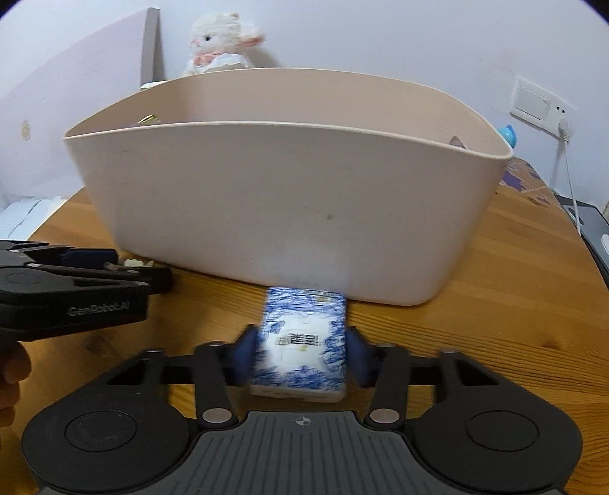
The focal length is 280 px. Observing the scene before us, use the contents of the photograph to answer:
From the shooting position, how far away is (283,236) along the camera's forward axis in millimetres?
139

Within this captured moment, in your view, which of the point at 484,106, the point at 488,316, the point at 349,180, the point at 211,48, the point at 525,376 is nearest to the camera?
the point at 349,180

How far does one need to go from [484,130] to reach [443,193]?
0.084 metres

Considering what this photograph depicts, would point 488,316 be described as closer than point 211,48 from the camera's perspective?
Yes

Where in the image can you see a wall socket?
(541, 105)

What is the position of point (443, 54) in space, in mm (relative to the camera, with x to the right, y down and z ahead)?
(253, -386, 363)

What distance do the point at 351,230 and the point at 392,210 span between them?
0.022 m

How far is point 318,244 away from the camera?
138 millimetres

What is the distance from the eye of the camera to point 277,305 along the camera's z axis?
152 mm

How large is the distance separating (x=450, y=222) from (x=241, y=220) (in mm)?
98

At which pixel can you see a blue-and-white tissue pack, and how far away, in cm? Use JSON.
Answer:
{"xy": [303, 343], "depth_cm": 13.0}

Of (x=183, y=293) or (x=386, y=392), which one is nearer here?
(x=386, y=392)

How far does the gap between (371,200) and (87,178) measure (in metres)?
0.175

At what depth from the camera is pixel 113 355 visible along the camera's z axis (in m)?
0.147

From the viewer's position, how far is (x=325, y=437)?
51mm

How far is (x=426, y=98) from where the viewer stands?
0.219 m

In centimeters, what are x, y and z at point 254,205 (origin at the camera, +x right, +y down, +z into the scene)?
(-2.3, -2.8, 12.6)

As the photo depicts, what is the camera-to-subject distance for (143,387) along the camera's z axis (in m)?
0.063

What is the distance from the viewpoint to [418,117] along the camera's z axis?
0.236m
